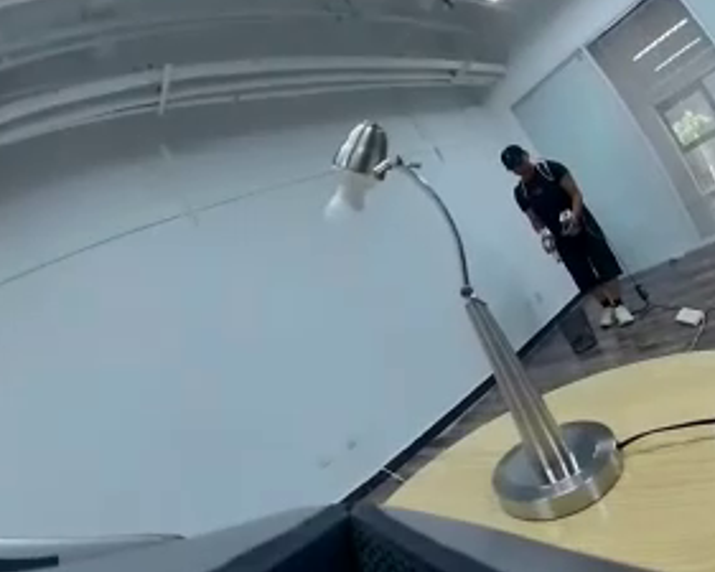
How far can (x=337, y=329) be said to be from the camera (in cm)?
260.4

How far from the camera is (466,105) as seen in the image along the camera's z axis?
448.3cm

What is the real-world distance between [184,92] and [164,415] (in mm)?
1999

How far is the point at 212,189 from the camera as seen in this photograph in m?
2.59

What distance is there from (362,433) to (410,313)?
99.2 centimetres

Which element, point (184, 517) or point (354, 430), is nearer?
point (184, 517)

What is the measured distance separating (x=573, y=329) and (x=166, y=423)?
2851 millimetres

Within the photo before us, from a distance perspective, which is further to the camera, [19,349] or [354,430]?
[354,430]

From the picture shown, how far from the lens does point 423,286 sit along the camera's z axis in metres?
3.08

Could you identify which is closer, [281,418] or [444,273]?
[281,418]

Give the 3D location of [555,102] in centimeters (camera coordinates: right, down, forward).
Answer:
(225.1, -211.0, 395.1)

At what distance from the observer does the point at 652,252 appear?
3631 mm

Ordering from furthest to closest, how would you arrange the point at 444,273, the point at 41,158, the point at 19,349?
1. the point at 444,273
2. the point at 41,158
3. the point at 19,349

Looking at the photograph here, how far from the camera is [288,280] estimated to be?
2582 millimetres

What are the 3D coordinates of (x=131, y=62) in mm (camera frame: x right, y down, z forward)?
(-1690, -1729, 2464)

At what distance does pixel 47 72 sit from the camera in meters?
2.13

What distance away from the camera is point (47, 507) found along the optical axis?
1.47 metres

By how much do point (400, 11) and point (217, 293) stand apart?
142.66 inches

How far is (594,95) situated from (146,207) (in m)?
4.39

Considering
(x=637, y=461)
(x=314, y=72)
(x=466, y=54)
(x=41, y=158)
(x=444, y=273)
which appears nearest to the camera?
(x=637, y=461)

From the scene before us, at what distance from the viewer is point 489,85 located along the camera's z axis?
14.693 ft

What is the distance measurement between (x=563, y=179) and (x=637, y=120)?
1586 millimetres

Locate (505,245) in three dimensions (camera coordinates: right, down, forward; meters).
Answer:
(1.482, -0.421, 3.750)
